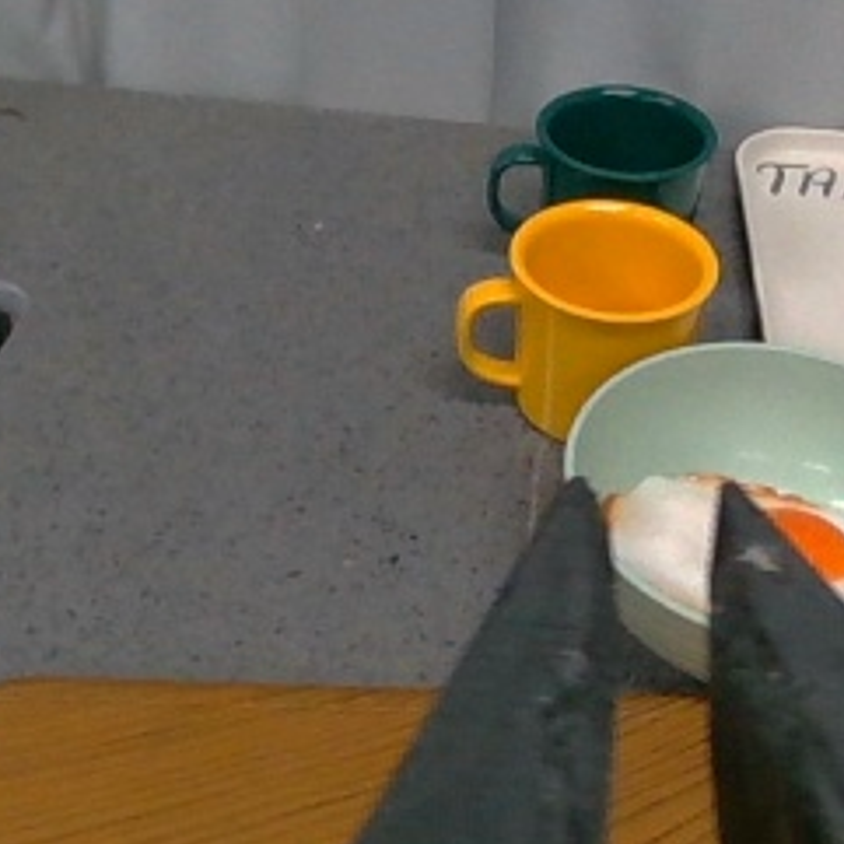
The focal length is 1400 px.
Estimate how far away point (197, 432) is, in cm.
51.9
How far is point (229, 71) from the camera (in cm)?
73.6
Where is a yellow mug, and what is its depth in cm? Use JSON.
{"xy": [586, 320], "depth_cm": 47.7}
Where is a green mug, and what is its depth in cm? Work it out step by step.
Pixel: (607, 141)
Edges: (492, 162), (715, 144)
Size in pixels = sqrt((715 - 492)**2 + (162 - 144)**2) = 224 px
Physical size ~ 9.5 cm
Distance from the camera = focal length * physical size / size in pixels = 1400 * 9.5 / 224 = 59.4 cm
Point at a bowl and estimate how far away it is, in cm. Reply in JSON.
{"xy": [796, 422], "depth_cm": 48.1}
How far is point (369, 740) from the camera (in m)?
0.395
